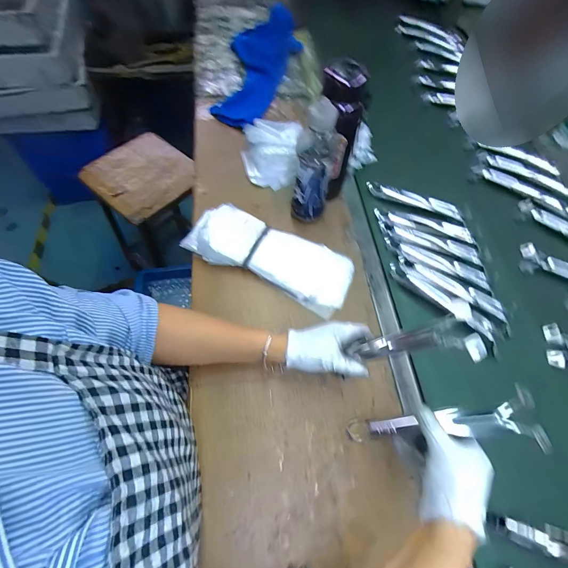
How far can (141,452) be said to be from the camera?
0.231 metres

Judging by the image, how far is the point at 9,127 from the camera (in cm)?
118.5

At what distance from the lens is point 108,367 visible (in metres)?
0.265

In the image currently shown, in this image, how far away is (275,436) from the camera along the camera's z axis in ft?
1.434

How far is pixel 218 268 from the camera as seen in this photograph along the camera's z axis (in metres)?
0.552

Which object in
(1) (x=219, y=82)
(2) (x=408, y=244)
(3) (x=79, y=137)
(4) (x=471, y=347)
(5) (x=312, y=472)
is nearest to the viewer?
(4) (x=471, y=347)

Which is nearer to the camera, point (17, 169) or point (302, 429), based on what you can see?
point (302, 429)

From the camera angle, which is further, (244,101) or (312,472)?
(244,101)

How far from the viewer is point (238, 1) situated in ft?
4.045

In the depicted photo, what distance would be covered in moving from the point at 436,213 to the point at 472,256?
4.35 inches

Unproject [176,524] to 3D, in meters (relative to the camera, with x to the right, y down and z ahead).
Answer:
(-0.083, 0.186, 0.236)

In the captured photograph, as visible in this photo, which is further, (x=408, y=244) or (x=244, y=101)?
(x=244, y=101)

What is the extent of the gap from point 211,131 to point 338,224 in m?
0.418

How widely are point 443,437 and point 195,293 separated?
17.16 inches

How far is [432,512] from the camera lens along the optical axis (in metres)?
0.284

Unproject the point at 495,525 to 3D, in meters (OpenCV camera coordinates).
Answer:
(0.270, 0.308, 0.390)

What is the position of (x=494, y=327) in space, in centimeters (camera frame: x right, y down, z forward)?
(35.7, 7.4, 51.8)

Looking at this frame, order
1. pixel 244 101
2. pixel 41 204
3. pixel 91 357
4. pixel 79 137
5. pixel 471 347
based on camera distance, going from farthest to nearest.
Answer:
pixel 41 204, pixel 79 137, pixel 244 101, pixel 471 347, pixel 91 357

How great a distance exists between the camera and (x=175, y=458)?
27.7 cm

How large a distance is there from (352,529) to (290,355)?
23.1 cm

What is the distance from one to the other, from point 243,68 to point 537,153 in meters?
0.780

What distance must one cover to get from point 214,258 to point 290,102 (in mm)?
528

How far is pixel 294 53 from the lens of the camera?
2.987 ft
